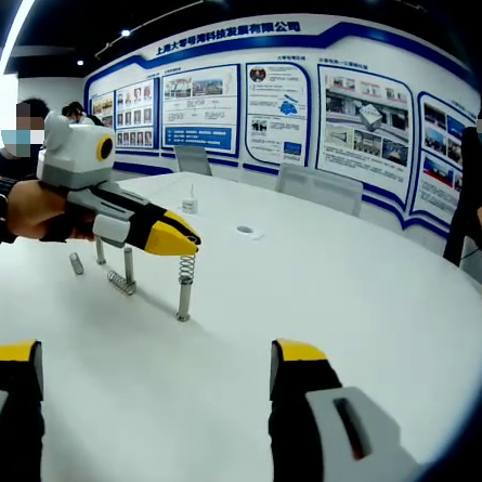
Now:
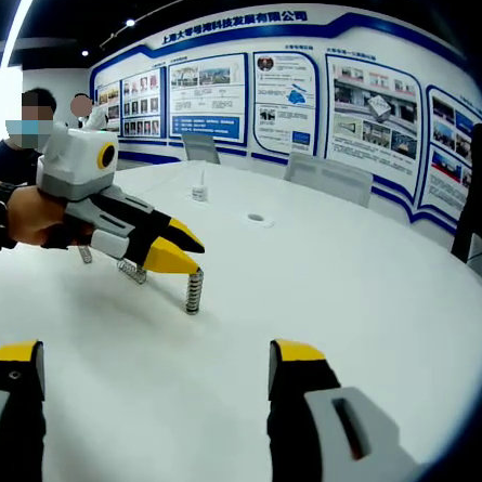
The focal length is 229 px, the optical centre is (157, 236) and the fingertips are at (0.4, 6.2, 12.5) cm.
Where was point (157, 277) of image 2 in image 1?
[147, 284]
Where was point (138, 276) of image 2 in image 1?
[127, 288]
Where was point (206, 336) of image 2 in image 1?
[200, 343]
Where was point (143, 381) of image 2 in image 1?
[137, 386]
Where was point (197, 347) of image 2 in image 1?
[191, 354]
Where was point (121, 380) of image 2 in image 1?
[115, 385]
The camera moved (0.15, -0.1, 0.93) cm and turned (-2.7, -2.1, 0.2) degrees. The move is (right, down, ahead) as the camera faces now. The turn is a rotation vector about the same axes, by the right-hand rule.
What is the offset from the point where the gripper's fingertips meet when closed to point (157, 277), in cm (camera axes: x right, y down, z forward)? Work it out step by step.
In image 1: (147, 284)
Lens distortion: small
With the camera's turn undone = (147, 284) rotated by (2.7, 2.1, -0.2) degrees = (156, 273)
Disparity in y = 273 - 277 = -4 px, too small to triangulate
Estimated depth: about 30.8 cm
Right of the camera = (x - centre x) * depth / focal length = (157 - 157) * 30.8 / 229 = 0.0 cm
Down from the camera = (y - centre y) * depth / focal length = (277 - 236) * 30.8 / 229 = 5.5 cm
From the fingertips = (right, down, depth) - fingertips = (0.0, 5.5, 30.8) - (0.4, 6.2, 12.5) = (-0.4, -0.7, 18.3) cm
Is that point where the fingertips would close? no
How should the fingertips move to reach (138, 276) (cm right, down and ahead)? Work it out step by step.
In image 1: (127, 288)
Lens distortion: small
With the camera's turn undone = (127, 288) rotated by (2.7, 2.1, -0.2) degrees = (136, 277)
Disparity in x = 136 - 138 = -2 px, too small to triangulate
Estimated depth: about 30.6 cm
Right of the camera: about -2.6 cm
Down from the camera: about 5.5 cm
From the fingertips = (right, down, depth) - fingertips = (-2.6, 5.5, 30.6) - (0.4, 6.2, 12.5) = (-3.0, -0.7, 18.1) cm
Is that point where the fingertips would close? no
